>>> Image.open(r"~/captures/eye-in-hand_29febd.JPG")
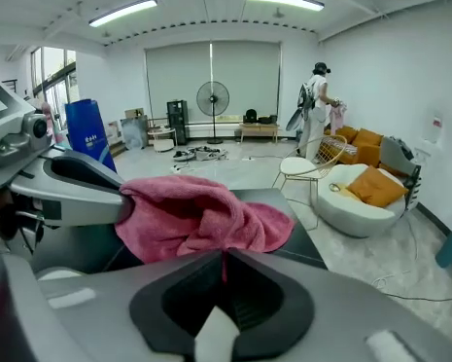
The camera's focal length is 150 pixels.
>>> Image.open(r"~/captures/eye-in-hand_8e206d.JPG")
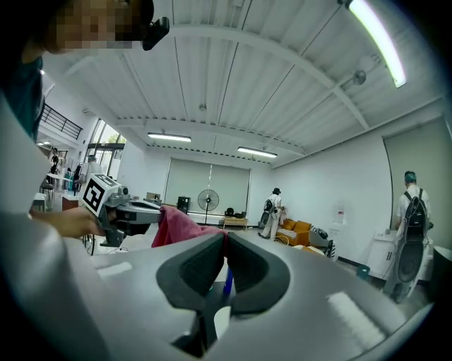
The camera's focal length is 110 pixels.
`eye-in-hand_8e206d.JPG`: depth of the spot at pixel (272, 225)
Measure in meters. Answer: 3.06 meters
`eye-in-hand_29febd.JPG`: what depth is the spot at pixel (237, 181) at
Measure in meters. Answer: 1.96 meters
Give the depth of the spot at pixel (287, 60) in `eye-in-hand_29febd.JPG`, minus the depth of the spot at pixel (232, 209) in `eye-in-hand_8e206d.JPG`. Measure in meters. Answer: -1.57 meters
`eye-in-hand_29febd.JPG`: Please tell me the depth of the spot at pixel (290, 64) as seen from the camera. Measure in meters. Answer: 3.04 meters
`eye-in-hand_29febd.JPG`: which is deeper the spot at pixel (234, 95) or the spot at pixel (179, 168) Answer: the spot at pixel (234, 95)
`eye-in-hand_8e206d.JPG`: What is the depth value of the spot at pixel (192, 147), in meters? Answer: 4.00 meters
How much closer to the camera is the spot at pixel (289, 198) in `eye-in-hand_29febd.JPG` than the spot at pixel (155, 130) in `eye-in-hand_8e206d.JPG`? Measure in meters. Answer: 1.20 meters
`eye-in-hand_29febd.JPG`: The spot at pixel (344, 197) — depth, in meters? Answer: 1.19 meters
